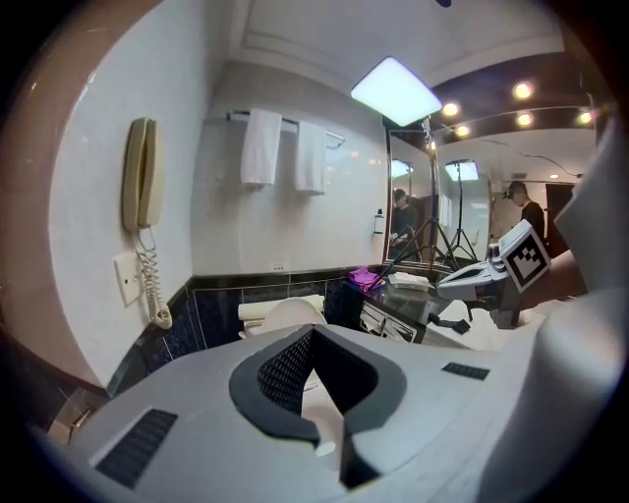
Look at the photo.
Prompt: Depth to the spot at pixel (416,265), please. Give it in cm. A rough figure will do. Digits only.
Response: 95

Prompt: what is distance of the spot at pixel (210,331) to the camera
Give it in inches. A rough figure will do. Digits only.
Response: 24

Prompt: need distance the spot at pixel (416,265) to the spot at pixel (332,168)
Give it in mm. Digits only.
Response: 883

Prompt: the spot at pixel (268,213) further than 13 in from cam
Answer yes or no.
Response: Yes

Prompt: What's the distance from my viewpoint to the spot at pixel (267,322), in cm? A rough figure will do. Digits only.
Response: 53

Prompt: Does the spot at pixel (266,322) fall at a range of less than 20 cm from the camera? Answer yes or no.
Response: No

